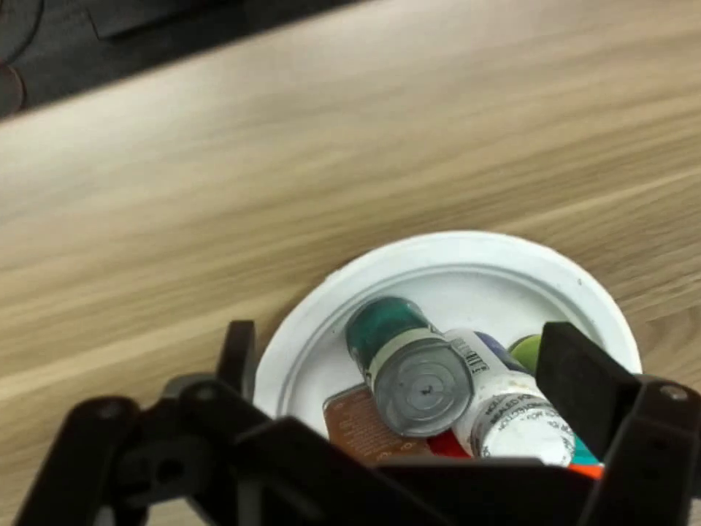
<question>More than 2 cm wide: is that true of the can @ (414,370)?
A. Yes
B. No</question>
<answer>A. Yes</answer>
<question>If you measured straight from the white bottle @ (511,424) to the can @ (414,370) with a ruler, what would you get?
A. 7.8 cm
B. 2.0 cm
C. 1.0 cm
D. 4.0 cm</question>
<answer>D. 4.0 cm</answer>
